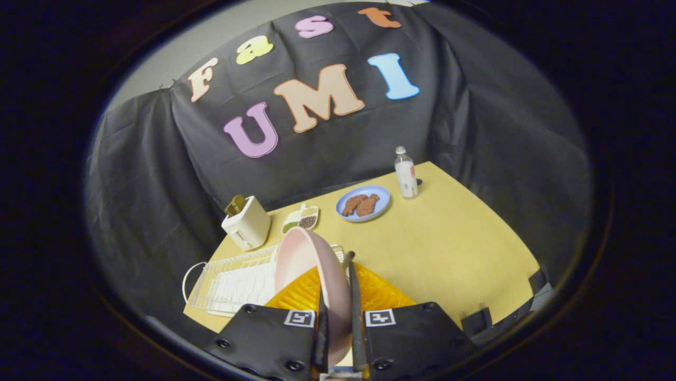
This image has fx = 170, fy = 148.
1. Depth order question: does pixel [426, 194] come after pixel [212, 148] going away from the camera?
no
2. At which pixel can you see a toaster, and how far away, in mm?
[246, 222], 569 mm
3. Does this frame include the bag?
no
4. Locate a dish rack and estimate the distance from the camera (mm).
[232, 280], 445 mm
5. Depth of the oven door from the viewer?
No oven door in view, so I can't say.
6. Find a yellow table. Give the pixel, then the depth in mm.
[454, 248], 328 mm
